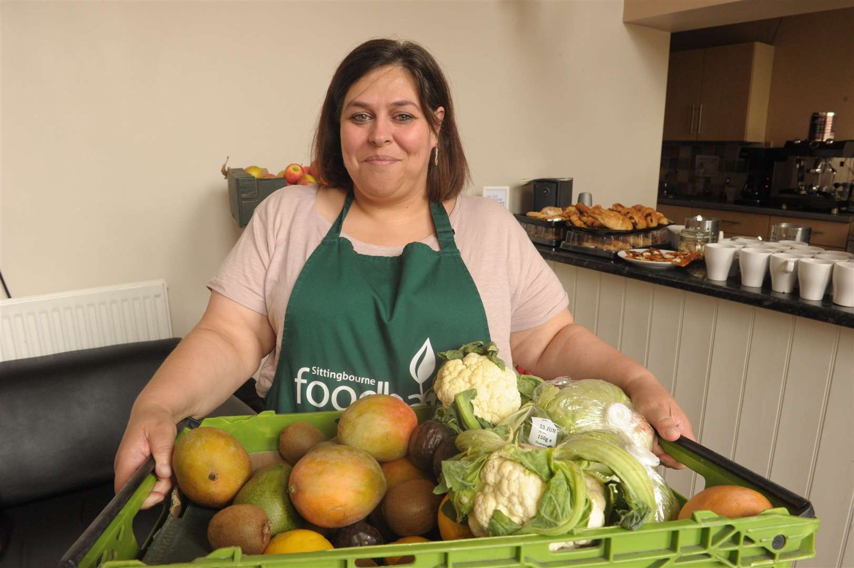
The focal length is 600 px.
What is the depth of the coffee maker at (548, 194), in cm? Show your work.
Endpoints: (524, 194), (572, 194)
Physical size ≈ 23.9 cm
Apparent size = 572 − 524 = 48 px
Distance from the camera = focal length × physical size / apparent size = 600 × 23.9 / 48 = 298.8 cm
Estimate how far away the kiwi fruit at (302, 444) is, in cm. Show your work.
Endpoints: (281, 457), (318, 428)
Physical size ≈ 5.7 cm
Apparent size = √((318 − 281)² + (457 − 428)²) = 47 px
Distance from the camera = focal length × physical size / apparent size = 600 × 5.7 / 47 = 72.8 cm
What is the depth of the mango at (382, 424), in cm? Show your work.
Endpoints: (337, 425), (418, 425)
Physical size ≈ 9.2 cm
Apparent size = 418 − 337 = 81 px
Distance from the camera = focal length × physical size / apparent size = 600 × 9.2 / 81 = 68.1 cm
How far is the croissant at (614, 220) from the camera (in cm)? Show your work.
Endpoints: (591, 214), (633, 226)
Physical size ≈ 18.1 cm
Apparent size = √((633 − 591)² + (226 − 214)²) = 44 px
Distance from the camera = focal length × physical size / apparent size = 600 × 18.1 / 44 = 246.8 cm
